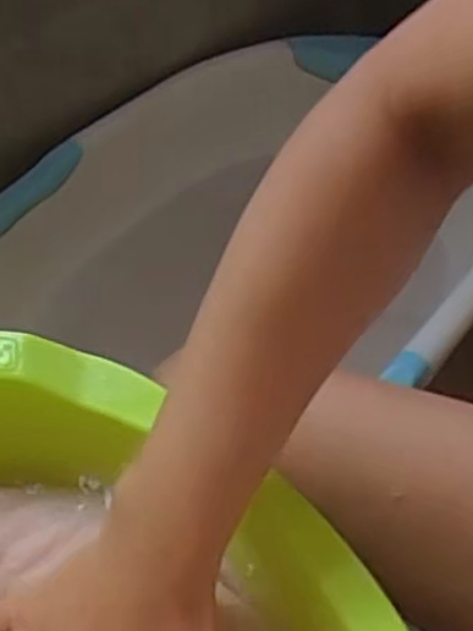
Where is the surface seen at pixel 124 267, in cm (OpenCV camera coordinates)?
(-14.2, -6.1, 101.8)

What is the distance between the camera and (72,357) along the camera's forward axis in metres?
0.426

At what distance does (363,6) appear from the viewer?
1.441 meters

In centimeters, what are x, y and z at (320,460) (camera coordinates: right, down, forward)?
(4.7, 8.4, 50.3)

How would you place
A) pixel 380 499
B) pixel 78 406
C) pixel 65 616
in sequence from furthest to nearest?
pixel 380 499 > pixel 78 406 > pixel 65 616

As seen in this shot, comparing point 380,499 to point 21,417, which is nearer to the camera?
point 21,417

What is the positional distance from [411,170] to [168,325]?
29.87 inches

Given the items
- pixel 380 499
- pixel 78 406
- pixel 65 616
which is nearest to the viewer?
pixel 65 616

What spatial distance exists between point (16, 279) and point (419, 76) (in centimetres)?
72.1

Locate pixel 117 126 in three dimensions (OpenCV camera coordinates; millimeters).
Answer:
(-146, -233, 987)

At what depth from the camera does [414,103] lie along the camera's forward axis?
1.015ft

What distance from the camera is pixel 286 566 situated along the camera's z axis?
37.3cm

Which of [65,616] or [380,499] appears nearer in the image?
[65,616]

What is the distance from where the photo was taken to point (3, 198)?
0.933m

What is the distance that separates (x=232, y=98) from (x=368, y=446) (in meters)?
0.667

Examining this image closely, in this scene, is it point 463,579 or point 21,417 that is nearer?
point 21,417

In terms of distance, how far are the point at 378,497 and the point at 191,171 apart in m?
0.654

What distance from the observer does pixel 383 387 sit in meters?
0.539

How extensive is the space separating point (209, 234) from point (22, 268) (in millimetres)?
247

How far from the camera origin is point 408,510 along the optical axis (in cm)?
50.4

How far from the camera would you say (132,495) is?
13.21 inches

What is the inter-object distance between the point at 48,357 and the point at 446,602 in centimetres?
27.8

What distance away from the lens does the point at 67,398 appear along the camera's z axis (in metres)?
0.415
